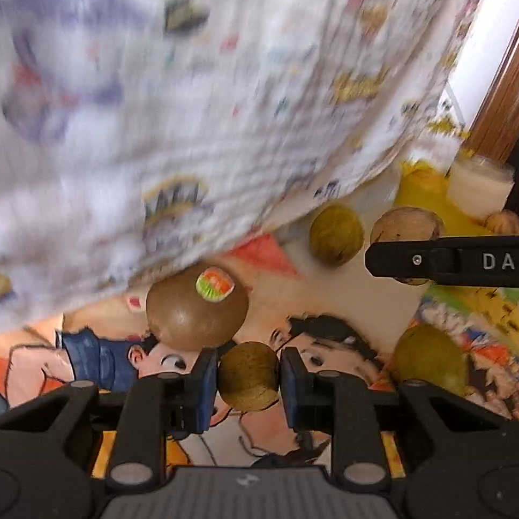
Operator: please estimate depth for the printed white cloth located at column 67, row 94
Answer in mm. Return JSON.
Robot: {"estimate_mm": 96}
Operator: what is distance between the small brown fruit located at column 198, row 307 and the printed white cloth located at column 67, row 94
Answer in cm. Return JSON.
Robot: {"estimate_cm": 13.7}
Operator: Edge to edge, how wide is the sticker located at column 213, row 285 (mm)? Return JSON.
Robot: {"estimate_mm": 19}
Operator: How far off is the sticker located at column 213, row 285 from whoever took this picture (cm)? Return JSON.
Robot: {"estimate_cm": 21.8}
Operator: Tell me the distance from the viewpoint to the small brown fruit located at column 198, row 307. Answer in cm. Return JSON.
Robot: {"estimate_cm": 21.0}
